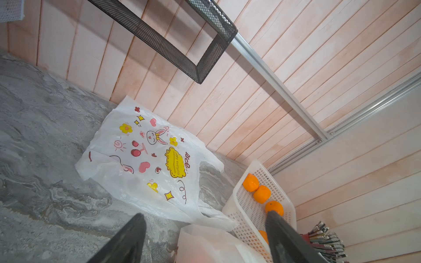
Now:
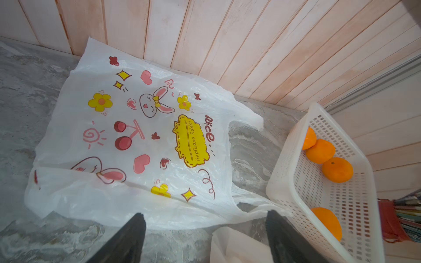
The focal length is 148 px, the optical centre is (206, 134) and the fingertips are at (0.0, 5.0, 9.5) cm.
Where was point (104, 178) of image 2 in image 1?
[123, 167]
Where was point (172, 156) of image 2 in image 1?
[163, 167]
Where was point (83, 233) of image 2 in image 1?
[99, 200]
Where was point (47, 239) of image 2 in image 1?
[77, 197]
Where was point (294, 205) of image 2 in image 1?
[241, 220]
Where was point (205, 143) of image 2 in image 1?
[183, 167]
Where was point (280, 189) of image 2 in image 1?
[231, 205]
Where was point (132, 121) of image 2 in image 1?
[141, 143]
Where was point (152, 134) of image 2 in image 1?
[152, 153]
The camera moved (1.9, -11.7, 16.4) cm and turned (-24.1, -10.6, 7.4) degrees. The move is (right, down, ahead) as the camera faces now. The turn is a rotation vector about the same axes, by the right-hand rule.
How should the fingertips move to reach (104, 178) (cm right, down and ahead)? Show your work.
In image 1: (123, 167)
Lens distortion: small
Without the rotation = (123, 167) rotated by (24.1, 10.6, -7.4) degrees = (158, 112)
Shift in y = 112 − 178 = -66 px
Pixels from centre = 112 − 134 = -22 px
Depth = (focal length × move down − pixels from centre × move ahead) / shift = (148 × (-11.7) − (-22) × 16.4) / (-66) = (-1731.6 − (-360.8)) / (-66) = -1370.8 / (-66) = 20.8 cm
Right of the camera ≈ -14.5 cm
Down from the camera ≈ 5.8 cm
From the fingertips = (right, down, depth) − fingertips = (-14.5, 5.8, 20.8) − (0.0, 5.0, 9.5) = (-14.5, 0.8, 11.3) cm
Between the fingers? no
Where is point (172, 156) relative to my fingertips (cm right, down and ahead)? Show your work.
In image 1: (163, 167)
Lens distortion: small
Without the rotation = (163, 167) rotated by (24.1, 10.6, -7.4) degrees = (192, 107)
Shift in y = 107 − 156 = -49 px
Pixels from centre = 107 − 134 = -27 px
Depth = (focal length × move down − pixels from centre × move ahead) / shift = (148 × (-11.7) − (-27) × 16.4) / (-49) = (-1731.6 − (-442.8)) / (-49) = -1288.8 / (-49) = 26.3 cm
Right of the camera ≈ -6.1 cm
Down from the camera ≈ 3.7 cm
From the fingertips = (right, down, depth) − fingertips = (-6.1, 3.7, 26.3) − (0.0, 5.0, 9.5) = (-6.1, -1.3, 16.8) cm
Between the fingers? no
